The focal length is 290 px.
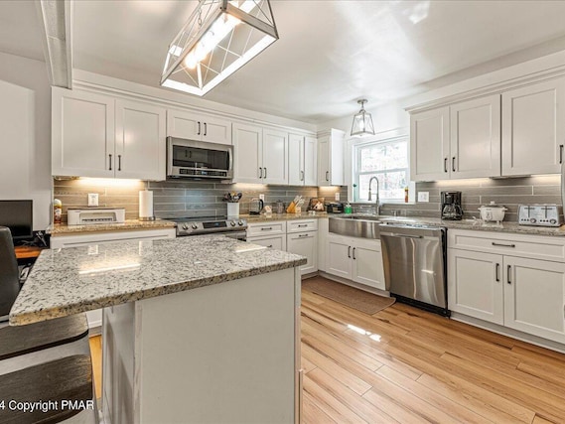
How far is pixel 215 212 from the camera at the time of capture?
3.88 m

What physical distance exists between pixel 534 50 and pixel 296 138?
2778 millimetres

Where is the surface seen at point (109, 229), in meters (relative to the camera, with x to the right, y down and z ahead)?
(-1.51, 0.16, 2.53)

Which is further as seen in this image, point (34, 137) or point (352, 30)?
point (34, 137)

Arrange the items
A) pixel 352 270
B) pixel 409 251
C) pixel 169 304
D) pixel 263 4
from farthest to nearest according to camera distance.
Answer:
1. pixel 352 270
2. pixel 409 251
3. pixel 263 4
4. pixel 169 304

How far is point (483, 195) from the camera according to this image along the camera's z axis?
3022 mm

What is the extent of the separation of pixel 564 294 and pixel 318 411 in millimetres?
1993

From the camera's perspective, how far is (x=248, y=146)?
3.83m

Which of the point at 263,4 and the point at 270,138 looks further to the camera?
the point at 270,138

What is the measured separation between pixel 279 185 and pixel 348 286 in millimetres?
1798

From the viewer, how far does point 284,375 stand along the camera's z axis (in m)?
1.06

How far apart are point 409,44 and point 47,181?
3.70 meters

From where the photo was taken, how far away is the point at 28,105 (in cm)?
283

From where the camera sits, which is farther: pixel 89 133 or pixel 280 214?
pixel 280 214

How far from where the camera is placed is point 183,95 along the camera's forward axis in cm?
354

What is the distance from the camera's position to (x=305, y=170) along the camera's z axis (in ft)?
14.8

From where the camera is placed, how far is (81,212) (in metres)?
2.75

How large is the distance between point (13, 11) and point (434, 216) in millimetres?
4330

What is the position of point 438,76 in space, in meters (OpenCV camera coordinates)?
(1.74, -1.51, 3.18)

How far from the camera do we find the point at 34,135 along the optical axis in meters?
2.87

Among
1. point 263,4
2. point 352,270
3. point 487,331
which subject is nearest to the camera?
point 263,4

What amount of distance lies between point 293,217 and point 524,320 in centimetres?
252

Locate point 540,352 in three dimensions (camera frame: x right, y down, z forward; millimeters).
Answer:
(1979, 1072, 2168)
